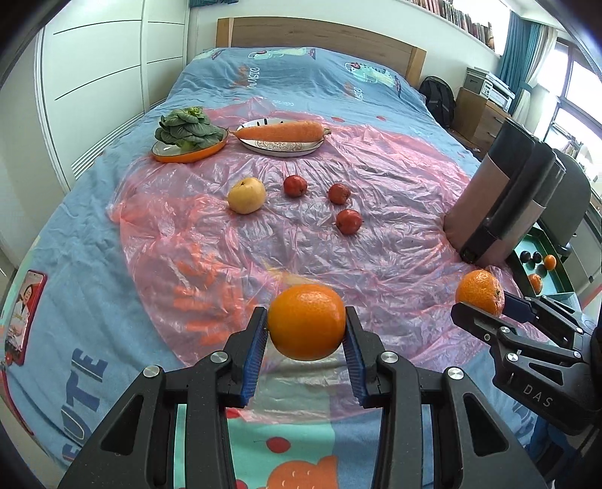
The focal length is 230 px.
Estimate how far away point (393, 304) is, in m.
0.236
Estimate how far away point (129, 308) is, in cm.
19.4
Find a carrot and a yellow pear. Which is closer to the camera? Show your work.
Carrot: pixel (282, 131), depth ≈ 41.9 cm
Yellow pear: pixel (246, 195), depth ≈ 28.4 cm
Depths: 28.4 < 41.9
Answer: yellow pear
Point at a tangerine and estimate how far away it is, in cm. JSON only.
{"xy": [481, 291], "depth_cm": 12.7}
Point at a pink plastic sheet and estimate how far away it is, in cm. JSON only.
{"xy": [376, 240], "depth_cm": 29.7}
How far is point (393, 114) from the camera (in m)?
0.863
